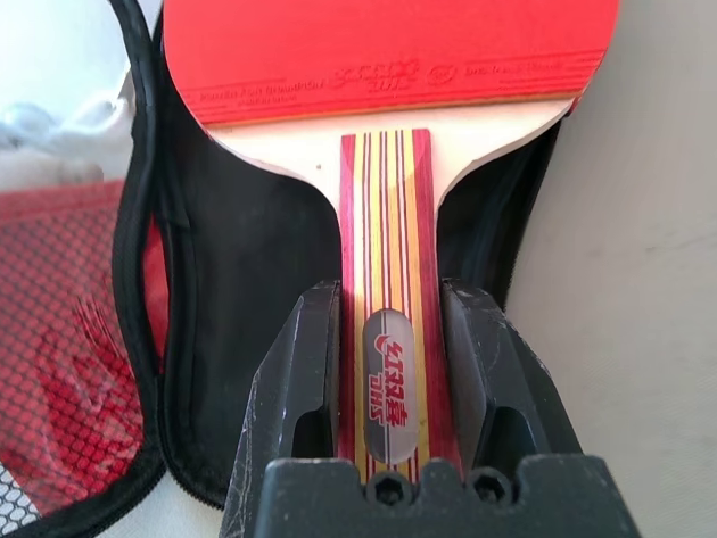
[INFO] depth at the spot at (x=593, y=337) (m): 0.13
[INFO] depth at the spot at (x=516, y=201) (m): 0.15
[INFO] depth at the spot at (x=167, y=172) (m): 0.18
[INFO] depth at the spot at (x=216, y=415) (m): 0.16
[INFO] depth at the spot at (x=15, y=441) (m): 0.15
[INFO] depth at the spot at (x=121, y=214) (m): 0.17
